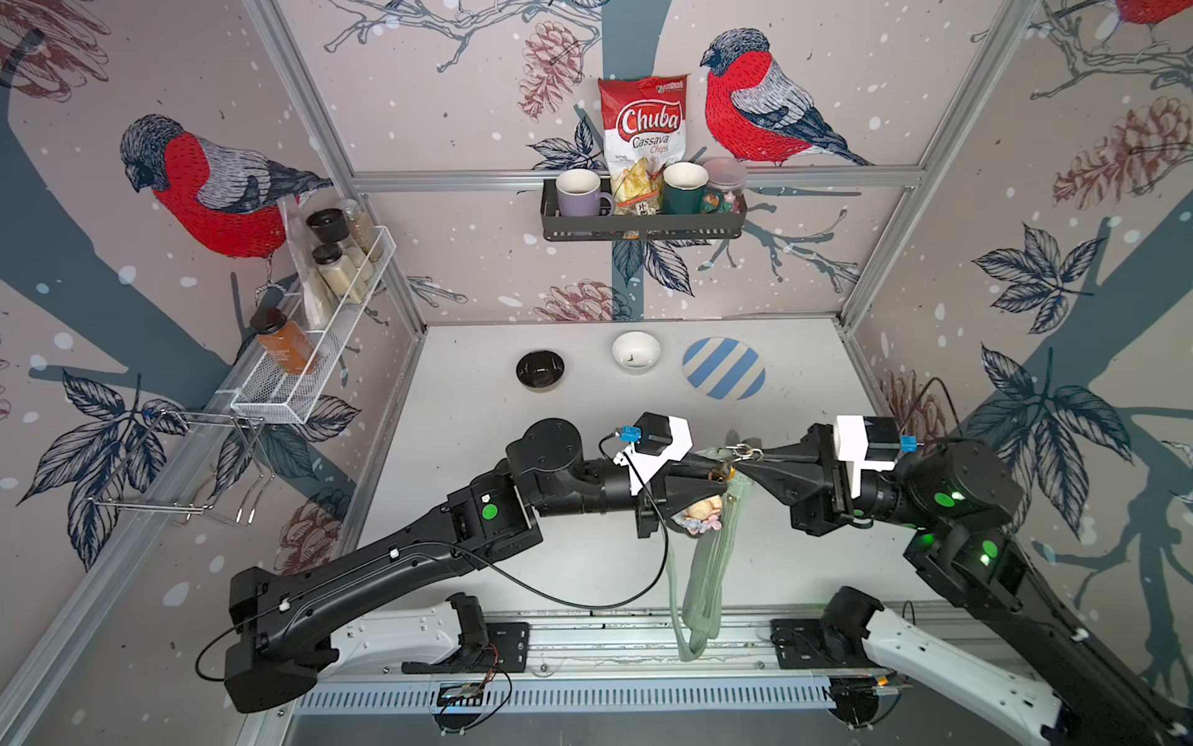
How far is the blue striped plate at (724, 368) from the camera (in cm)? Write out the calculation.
Real span ≈ 20.7 cm
Edge pixels: (682, 368), (765, 368)
Span in the image = 765 - 682 = 83 px
Focal length ≈ 450 px
Depth = focal length · real span / span in the image = 450 · 20.7 / 83 = 112.2 cm
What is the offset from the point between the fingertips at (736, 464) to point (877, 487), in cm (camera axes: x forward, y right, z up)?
-1.9, 13.5, -1.9
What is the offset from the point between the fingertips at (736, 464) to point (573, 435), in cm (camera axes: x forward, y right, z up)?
-3.9, -16.5, 3.6
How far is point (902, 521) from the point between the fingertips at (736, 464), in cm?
17.4
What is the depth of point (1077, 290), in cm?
66.2
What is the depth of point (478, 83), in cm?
83.4
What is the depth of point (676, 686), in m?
0.718
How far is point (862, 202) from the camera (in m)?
1.022
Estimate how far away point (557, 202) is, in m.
0.860
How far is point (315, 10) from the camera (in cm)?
73.7
